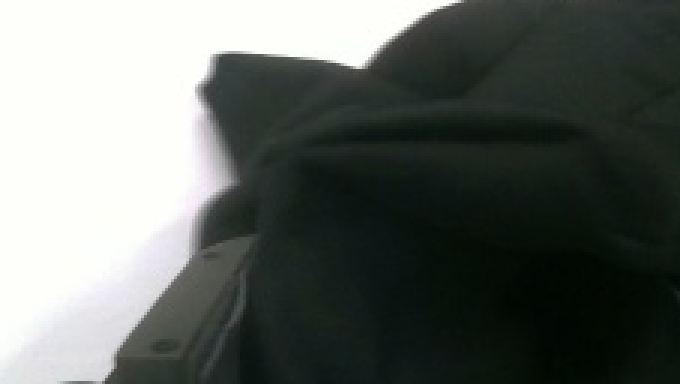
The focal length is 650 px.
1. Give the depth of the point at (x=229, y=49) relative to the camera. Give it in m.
It's 0.205 metres away.
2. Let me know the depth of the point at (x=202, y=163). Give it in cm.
The camera is 17.2 centimetres from the point at (x=202, y=163).
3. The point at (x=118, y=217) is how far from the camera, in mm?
I'd say 158 millimetres.
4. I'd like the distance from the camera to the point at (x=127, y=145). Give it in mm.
173 millimetres.
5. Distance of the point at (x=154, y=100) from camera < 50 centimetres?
Yep
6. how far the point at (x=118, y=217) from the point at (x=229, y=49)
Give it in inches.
Just about 2.8 inches.
